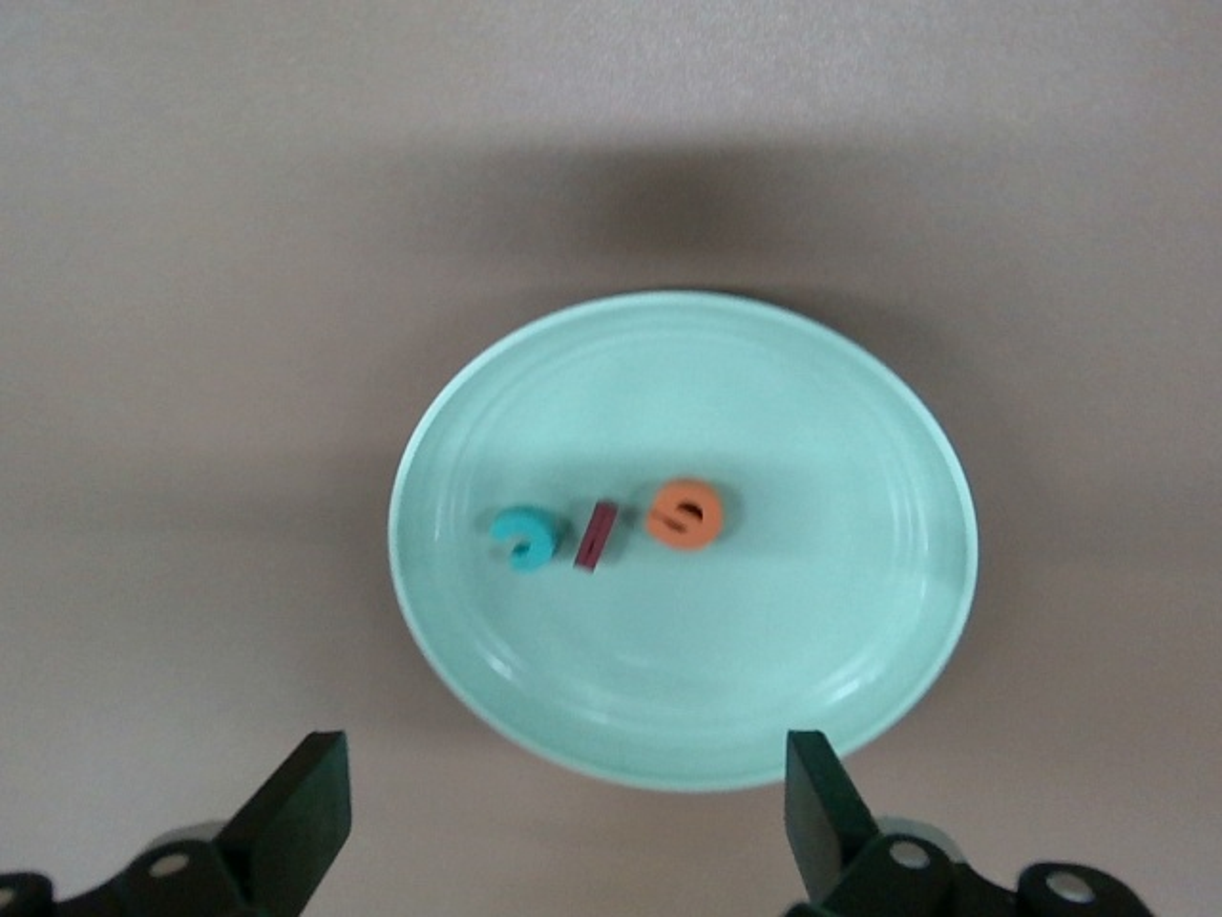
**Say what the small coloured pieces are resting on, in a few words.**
on a pale-green plate

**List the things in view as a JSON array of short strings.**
["pale-green plate", "blue curved piece", "dark red narrow piece", "orange rounded piece", "black gripper fingers"]

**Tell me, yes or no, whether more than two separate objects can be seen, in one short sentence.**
Yes, more than two separate objects can be seen.

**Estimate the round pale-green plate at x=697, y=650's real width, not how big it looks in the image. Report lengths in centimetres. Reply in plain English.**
19.1cm, roughly.

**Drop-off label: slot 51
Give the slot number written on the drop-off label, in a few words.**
slot 51

